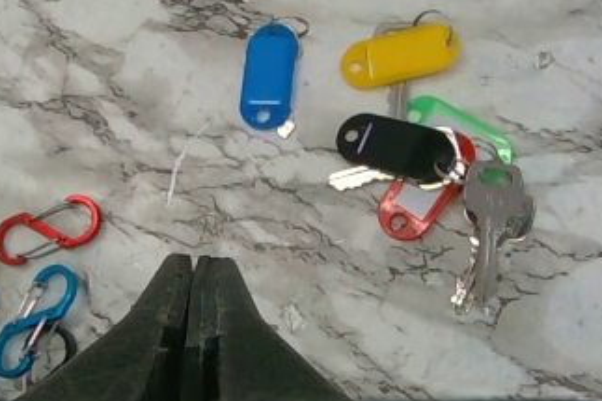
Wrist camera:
[INFO] longest side of the black tag: 49 millimetres
[INFO] the yellow key @ x=424, y=49 ↔ the black tag @ x=410, y=152 distance: 46 millimetres
[INFO] lens-to-green key @ x=427, y=110 distance: 298 millimetres
[INFO] the black tag grip opening: 21 millimetres
[INFO] the silver key @ x=498, y=204 to the green key @ x=427, y=110 straight line: 48 millimetres
[INFO] physical length of the yellow key @ x=424, y=49: 49 millimetres
[INFO] sensor-to-yellow key @ x=424, y=49 distance: 301 millimetres
